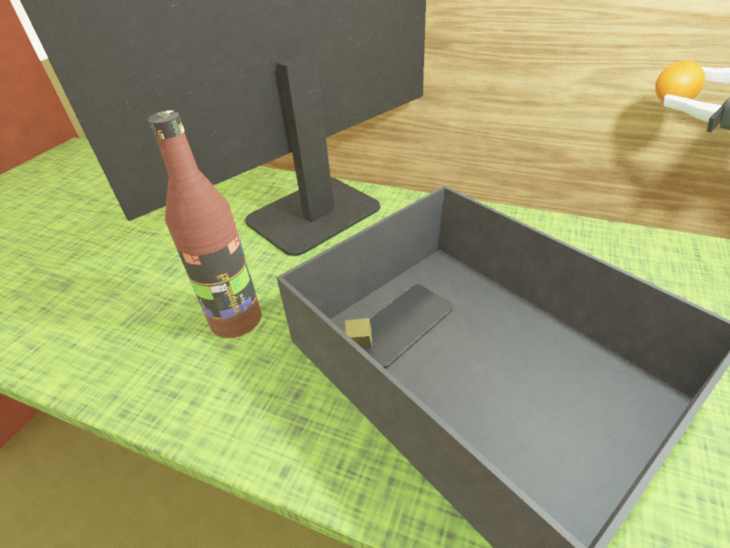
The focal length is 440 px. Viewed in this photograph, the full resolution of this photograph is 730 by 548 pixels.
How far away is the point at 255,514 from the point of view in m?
1.021

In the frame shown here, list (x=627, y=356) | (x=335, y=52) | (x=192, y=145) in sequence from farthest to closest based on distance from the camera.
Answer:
(x=335, y=52) > (x=192, y=145) > (x=627, y=356)

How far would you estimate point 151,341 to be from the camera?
0.626 metres

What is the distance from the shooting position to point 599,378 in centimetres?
53.8

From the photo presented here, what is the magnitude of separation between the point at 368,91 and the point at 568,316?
1.664ft

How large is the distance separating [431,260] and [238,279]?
0.311 m

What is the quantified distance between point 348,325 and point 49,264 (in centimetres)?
56.8

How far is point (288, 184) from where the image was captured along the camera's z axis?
3.075 ft

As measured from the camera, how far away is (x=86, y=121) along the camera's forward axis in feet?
1.698

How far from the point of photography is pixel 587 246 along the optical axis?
73.3 cm

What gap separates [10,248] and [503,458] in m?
0.903

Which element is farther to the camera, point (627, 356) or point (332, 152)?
point (332, 152)

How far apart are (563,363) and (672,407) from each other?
0.397 feet

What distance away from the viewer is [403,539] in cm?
42.1

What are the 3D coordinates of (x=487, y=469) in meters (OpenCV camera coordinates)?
(0.097, 0.154, 0.348)

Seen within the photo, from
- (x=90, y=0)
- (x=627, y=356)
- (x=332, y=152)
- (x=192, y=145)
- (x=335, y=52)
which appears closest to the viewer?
(x=90, y=0)

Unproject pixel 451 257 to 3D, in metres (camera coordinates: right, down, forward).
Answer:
(0.141, -0.028, 0.726)

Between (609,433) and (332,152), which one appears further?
(332,152)

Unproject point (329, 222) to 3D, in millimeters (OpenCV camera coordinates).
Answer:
(-64, -94, 807)

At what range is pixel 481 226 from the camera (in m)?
0.644

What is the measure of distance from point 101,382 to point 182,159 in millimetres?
320

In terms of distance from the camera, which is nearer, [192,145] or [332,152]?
[192,145]

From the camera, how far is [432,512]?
437 millimetres
